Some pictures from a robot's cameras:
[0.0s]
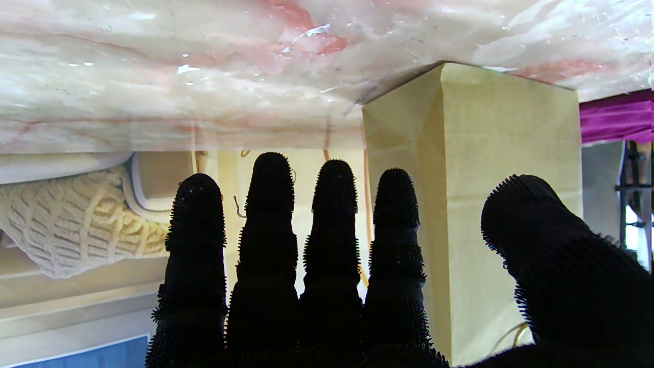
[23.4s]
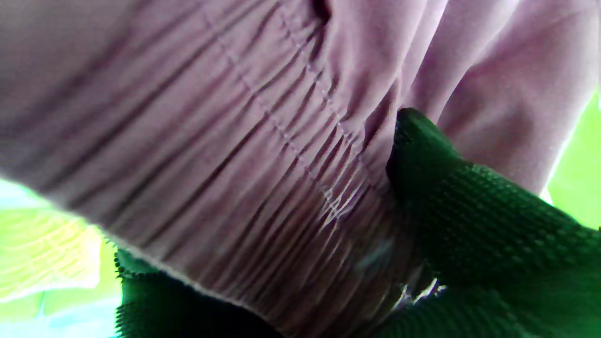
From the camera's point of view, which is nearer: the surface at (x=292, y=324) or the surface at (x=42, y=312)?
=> That's the surface at (x=292, y=324).
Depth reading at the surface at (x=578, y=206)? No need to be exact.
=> Depth: 55 cm.
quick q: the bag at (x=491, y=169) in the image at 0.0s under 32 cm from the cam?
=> Yes
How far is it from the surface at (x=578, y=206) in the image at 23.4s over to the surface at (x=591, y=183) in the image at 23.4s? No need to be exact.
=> It's about 6 cm.
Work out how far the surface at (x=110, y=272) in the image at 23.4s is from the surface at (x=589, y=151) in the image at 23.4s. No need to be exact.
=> About 108 cm, straight-line.
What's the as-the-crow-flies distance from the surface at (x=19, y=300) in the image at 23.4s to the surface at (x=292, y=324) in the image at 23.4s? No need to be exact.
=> Estimated: 74 cm.
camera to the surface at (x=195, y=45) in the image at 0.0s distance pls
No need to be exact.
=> Around 17 cm.
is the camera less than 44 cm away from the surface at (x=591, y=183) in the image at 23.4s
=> No
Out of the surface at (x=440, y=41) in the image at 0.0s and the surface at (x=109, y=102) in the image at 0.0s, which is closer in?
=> The surface at (x=440, y=41) in the image at 0.0s, it seems.
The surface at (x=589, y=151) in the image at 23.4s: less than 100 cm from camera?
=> Yes
